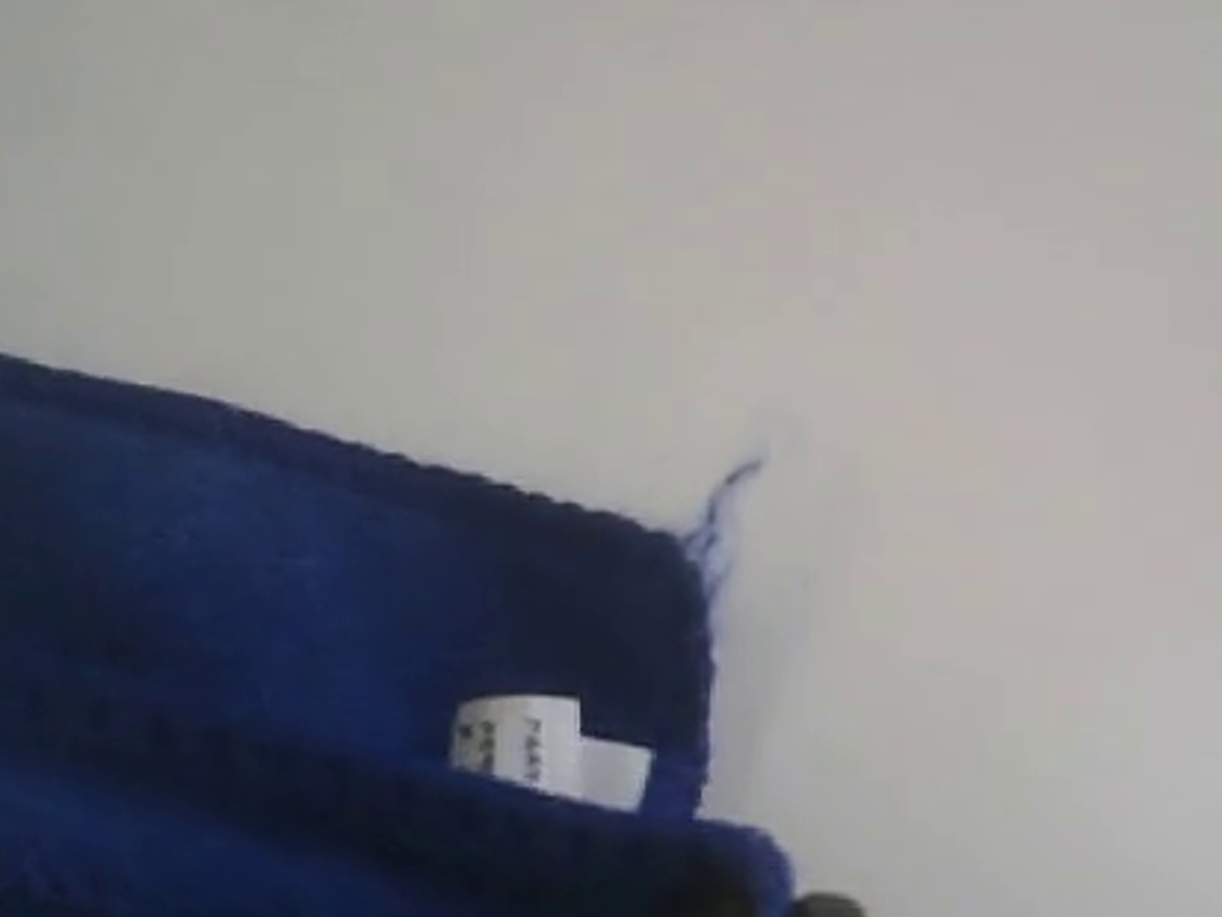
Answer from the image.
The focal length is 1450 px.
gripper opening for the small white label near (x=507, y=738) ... 0.013 metres
